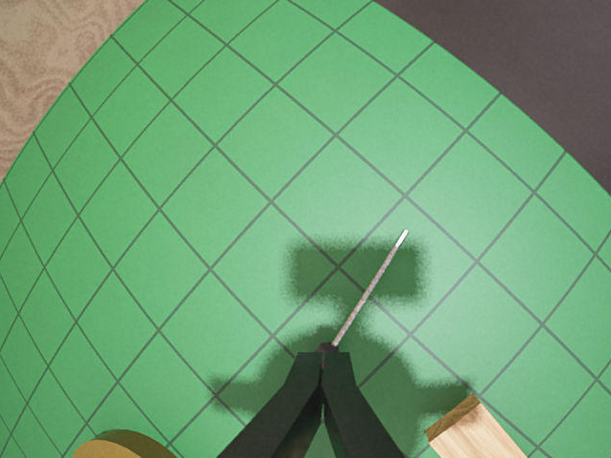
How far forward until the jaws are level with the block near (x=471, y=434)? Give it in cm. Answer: Approx. 3.0 centimeters.
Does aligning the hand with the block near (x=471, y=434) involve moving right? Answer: Yes.
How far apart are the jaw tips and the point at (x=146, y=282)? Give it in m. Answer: Approximately 0.146 meters.
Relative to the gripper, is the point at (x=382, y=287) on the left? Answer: No.
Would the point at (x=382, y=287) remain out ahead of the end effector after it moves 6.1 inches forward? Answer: No.
